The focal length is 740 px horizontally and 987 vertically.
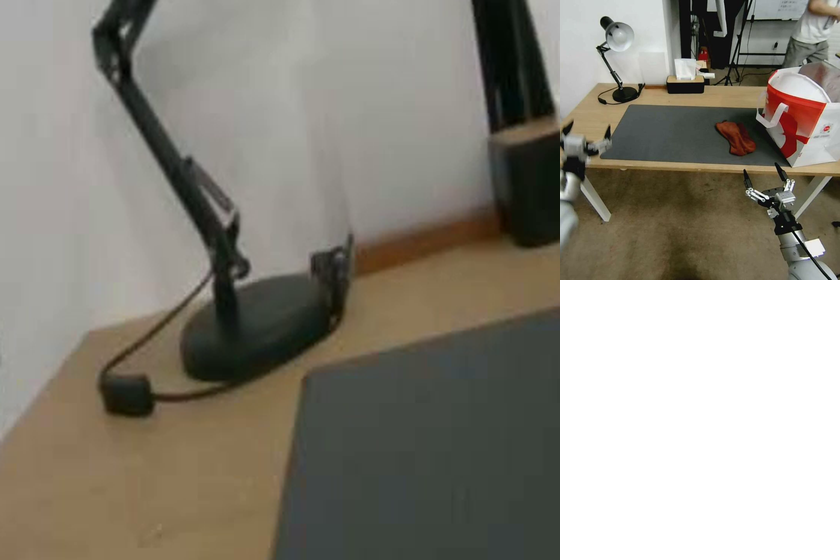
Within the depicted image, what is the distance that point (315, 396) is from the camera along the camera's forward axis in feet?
1.799

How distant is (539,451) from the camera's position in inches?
17.00

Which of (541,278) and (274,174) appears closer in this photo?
(541,278)

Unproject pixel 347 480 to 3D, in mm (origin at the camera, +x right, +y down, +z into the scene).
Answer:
(39, 90, 452)

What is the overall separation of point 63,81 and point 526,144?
48.9 cm

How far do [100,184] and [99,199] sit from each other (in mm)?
14

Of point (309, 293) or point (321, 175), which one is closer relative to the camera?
point (309, 293)

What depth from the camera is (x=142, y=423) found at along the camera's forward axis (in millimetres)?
617

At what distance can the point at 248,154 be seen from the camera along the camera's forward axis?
2.698ft

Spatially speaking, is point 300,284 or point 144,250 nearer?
point 300,284

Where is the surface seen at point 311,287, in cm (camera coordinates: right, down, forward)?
(2.7, 0.5, 68.8)

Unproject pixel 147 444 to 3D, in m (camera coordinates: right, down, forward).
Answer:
(-0.106, 0.097, 0.581)

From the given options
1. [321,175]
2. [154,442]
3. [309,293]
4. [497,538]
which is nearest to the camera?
[497,538]

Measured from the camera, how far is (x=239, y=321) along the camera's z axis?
2.211 feet

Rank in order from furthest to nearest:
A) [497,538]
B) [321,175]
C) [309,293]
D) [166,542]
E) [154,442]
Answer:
[321,175]
[309,293]
[154,442]
[166,542]
[497,538]

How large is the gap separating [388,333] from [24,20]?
482 millimetres

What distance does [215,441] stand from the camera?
54.8 centimetres

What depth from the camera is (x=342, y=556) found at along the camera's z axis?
15.58 inches

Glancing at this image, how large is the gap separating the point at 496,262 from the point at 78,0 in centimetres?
48.3

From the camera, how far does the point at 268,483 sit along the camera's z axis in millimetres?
481

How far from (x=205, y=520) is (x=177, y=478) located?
0.061m

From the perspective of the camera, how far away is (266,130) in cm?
81.5

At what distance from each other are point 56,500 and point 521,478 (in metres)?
0.329
